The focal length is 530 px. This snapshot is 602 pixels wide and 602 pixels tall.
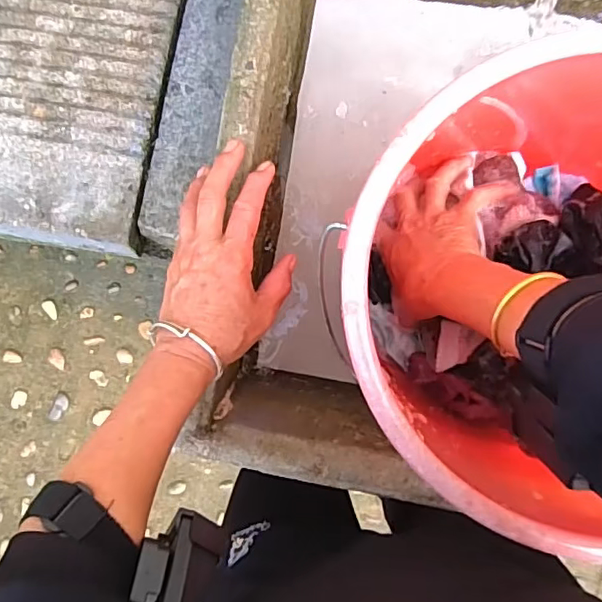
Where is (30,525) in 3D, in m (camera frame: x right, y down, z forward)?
(-0.149, 0.123, 0.291)

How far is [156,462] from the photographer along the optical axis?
332mm

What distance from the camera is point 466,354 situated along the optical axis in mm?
467

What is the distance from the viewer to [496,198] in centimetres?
48.3

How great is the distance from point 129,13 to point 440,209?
353mm

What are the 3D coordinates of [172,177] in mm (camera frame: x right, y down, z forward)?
(-123, -117, 488)

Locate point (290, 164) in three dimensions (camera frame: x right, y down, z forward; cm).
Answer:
(-1.2, -14.7, 56.3)

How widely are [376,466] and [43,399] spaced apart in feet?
3.451

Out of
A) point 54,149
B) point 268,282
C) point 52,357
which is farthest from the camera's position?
point 52,357

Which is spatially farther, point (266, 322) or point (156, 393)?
point (266, 322)

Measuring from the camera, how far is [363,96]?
0.557m

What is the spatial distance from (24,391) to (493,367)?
3.740 ft

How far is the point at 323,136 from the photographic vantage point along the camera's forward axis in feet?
1.831

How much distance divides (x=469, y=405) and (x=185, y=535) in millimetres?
268

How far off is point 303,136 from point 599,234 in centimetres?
28.2

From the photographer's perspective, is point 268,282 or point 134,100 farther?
point 134,100

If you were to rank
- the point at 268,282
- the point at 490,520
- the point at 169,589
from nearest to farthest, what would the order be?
the point at 169,589 < the point at 490,520 < the point at 268,282

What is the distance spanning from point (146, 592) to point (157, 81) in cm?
42.0

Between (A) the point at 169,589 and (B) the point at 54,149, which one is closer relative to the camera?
(A) the point at 169,589

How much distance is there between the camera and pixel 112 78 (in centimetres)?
48.6

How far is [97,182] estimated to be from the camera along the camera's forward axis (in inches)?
18.86

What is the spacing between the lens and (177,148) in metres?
0.493

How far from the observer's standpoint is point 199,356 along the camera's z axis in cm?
37.5
